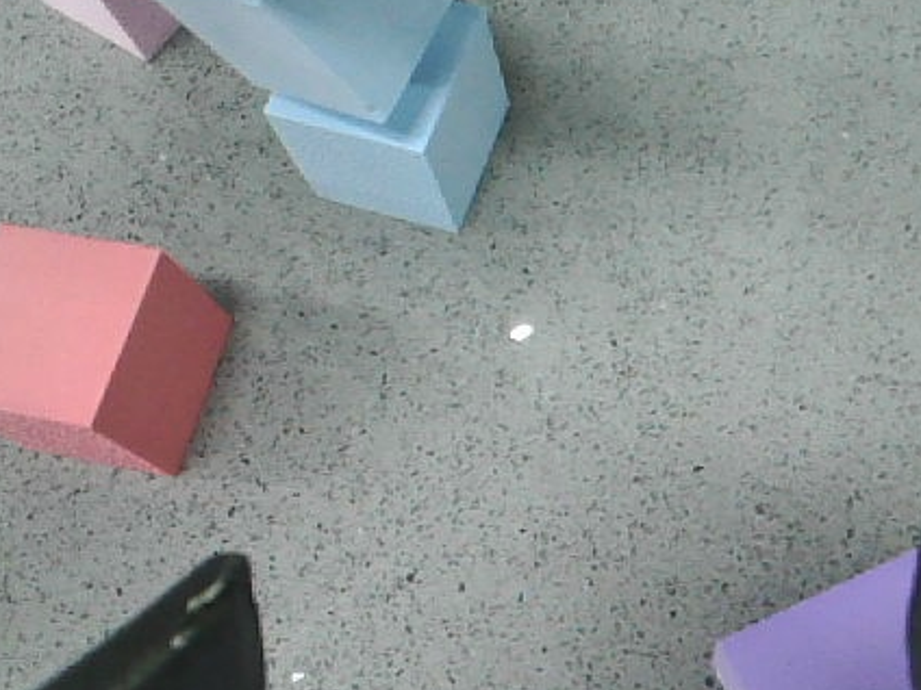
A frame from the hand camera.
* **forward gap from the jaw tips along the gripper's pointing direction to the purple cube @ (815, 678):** 5.2 inches
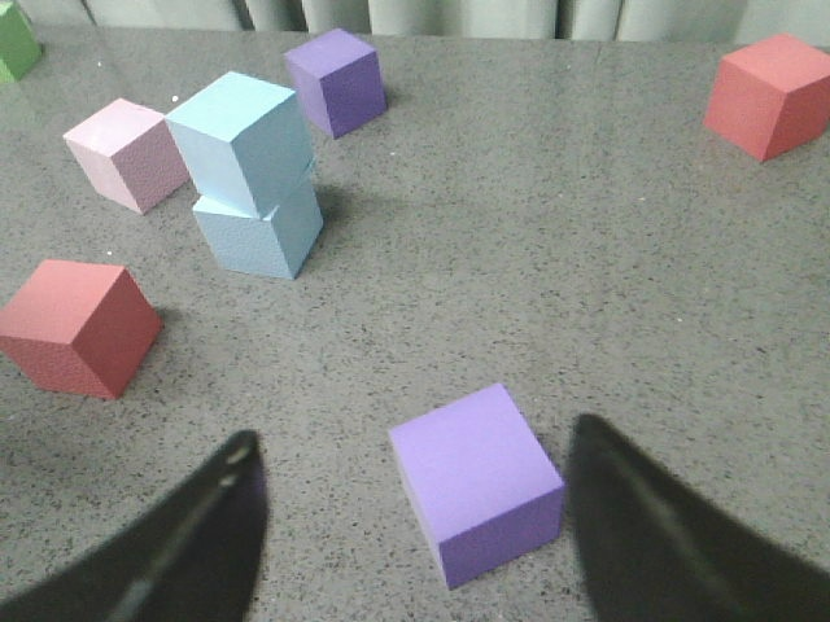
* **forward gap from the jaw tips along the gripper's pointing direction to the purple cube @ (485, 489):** 5.3 inches
